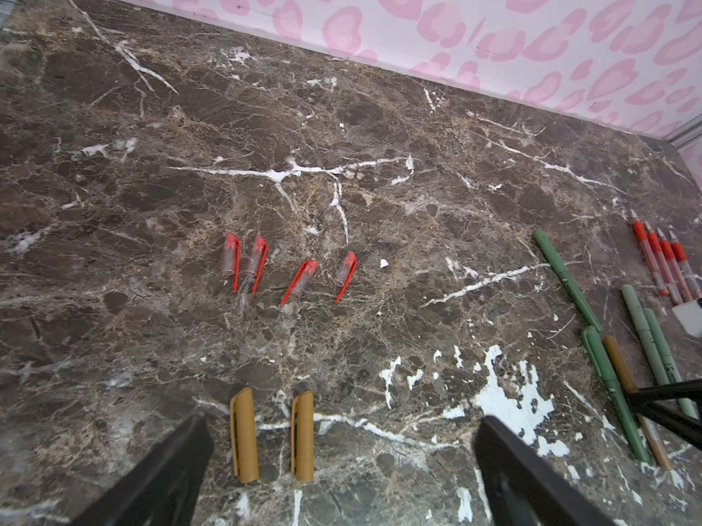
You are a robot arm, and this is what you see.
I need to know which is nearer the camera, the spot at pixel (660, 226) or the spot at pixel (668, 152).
the spot at pixel (660, 226)
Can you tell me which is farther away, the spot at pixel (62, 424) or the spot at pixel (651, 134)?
the spot at pixel (651, 134)
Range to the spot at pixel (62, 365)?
201 millimetres
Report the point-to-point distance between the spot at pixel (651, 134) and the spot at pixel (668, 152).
60 millimetres
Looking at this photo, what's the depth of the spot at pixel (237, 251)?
266 millimetres
